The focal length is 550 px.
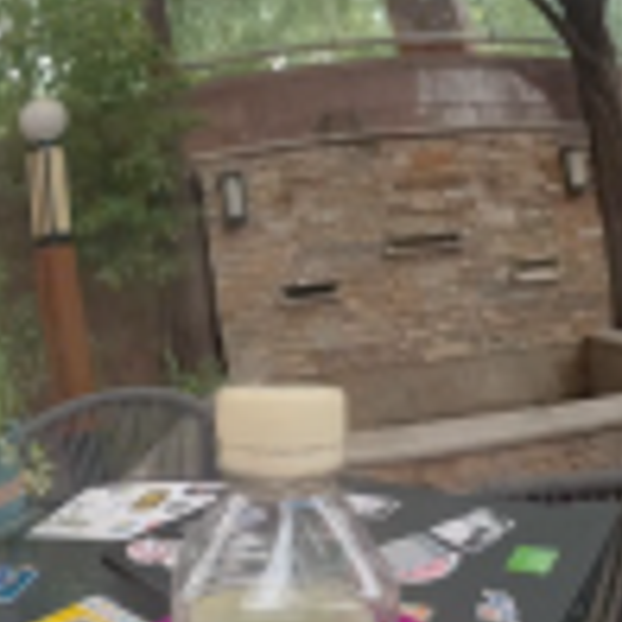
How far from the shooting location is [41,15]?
2786mm

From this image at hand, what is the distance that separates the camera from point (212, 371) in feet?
10.08

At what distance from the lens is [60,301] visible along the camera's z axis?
2314mm

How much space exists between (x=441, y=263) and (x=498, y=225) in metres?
0.42

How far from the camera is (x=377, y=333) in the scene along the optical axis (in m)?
3.08

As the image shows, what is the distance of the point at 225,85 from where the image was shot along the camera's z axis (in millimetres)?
3145

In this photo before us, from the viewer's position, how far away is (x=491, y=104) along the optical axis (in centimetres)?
312.2

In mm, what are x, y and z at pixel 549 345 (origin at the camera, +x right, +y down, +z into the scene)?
(1396, 167, 3043)

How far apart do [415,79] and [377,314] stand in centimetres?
146.4

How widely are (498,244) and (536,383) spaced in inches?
32.68

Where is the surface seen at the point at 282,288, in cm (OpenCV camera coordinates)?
(-15.7, -12.7, 308.9)

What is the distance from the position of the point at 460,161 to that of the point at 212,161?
1413mm

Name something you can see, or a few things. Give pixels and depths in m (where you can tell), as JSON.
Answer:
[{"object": "stone wall", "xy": [422, 225], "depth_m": 3.068}, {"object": "dark outdoor table", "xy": [517, 606]}]

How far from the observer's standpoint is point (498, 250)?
120.19 inches

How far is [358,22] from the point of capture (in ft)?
10.39
